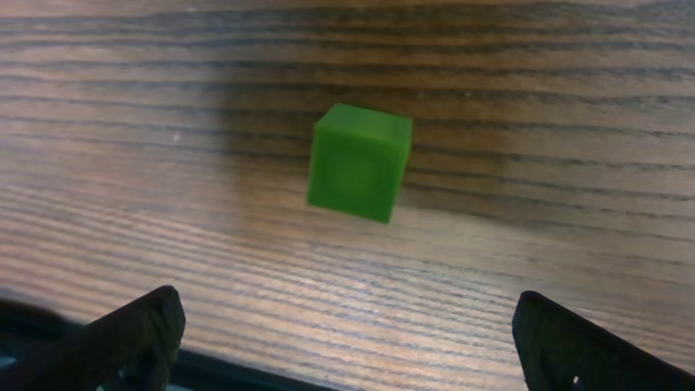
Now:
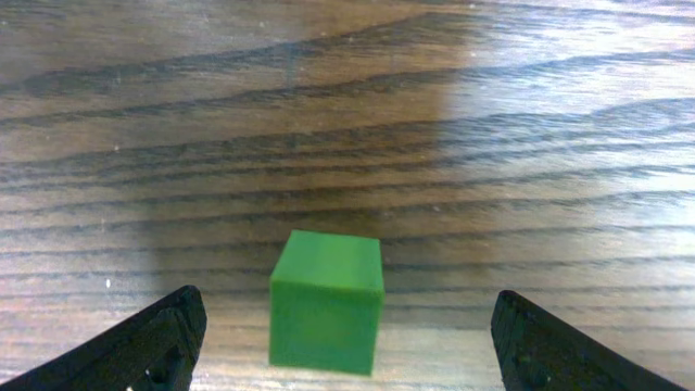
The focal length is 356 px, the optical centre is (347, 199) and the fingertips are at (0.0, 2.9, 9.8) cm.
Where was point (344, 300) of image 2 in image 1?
[374, 151]
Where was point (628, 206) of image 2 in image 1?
[653, 110]
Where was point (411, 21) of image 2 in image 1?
out of view
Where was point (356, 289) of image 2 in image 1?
[385, 142]
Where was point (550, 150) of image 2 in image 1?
[585, 44]
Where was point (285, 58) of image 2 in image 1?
out of view
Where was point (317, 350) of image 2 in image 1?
[347, 196]
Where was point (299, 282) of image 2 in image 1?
[338, 131]
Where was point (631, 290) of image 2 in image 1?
[638, 197]
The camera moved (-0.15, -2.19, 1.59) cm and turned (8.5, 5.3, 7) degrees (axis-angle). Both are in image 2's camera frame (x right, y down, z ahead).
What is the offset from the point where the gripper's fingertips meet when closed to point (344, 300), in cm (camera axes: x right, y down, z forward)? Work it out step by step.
In image 1: (374, 151)
Lens distortion: small
With the camera's turn undone = (374, 151) rotated by (-8.5, -5.3, -7) degrees = (338, 203)
Disparity in y = 203 − 300 = -97 px
Pixels from centre = 203 − 199 = 4 px
Depth = (focal length × move down − pixels from centre × move ahead) ÷ disparity = (356 × (-2.19) − 4 × 1.59) ÷ (-97) = (-779.64 − 6.36) ÷ (-97) = -786 ÷ (-97) = 8.1 cm
Right of the camera = (x − centre x) × depth ÷ focal length = (344 − 347) × 8.1 ÷ 356 = -0.1 cm
Down from the camera = (y − centre y) × depth ÷ focal length = (300 − 199) × 8.1 ÷ 356 = 2.3 cm
Offset = (right, down, depth) − fingertips = (-0.1, 2.3, 8.1) − (0.0, 2.9, 9.8) = (-0.1, -0.6, -1.7) cm
If I closed now, would that point be between the fingertips? maybe
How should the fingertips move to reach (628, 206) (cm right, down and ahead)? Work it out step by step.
In image 1: (653, 110)
Lens distortion: small
With the camera's turn undone = (653, 110) rotated by (-8.5, -5.3, -7) degrees = (583, 138)
Disparity in y = 138 − 206 = -68 px
Pixels from centre = 138 − 199 = -61 px
Depth = (focal length × move down − pixels from centre × move ahead) ÷ disparity = (356 × (-2.19) − (-61) × 1.59) ÷ (-68) = (-779.64 − (-96.99)) ÷ (-68) = -682.65 ÷ (-68) = 10.0 cm
Right of the camera = (x − centre x) × depth ÷ focal length = (628 − 347) × 10.0 ÷ 356 = 7.9 cm
Down from the camera = (y − centre y) × depth ÷ focal length = (206 − 199) × 10.0 ÷ 356 = 0.2 cm
Offset = (right, down, depth) − fingertips = (7.9, 0.2, 10.0) − (0.0, 2.9, 9.8) = (7.9, -2.7, 0.2) cm
If I closed now, would that point be between the fingertips? no
